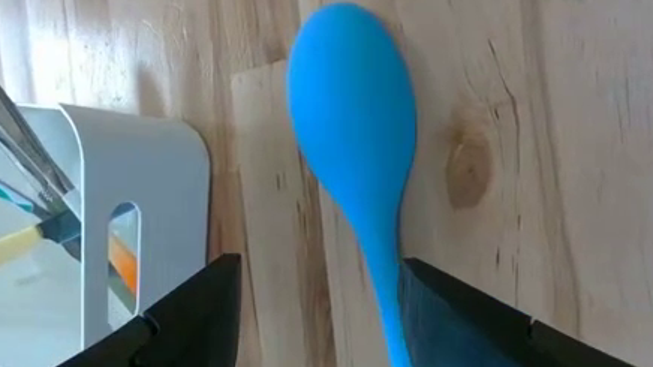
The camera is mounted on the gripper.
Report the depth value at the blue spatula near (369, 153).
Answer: 20 cm
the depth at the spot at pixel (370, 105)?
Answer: 20 cm
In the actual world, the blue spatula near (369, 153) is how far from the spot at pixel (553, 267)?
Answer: 8 cm
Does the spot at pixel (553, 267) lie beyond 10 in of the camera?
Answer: no
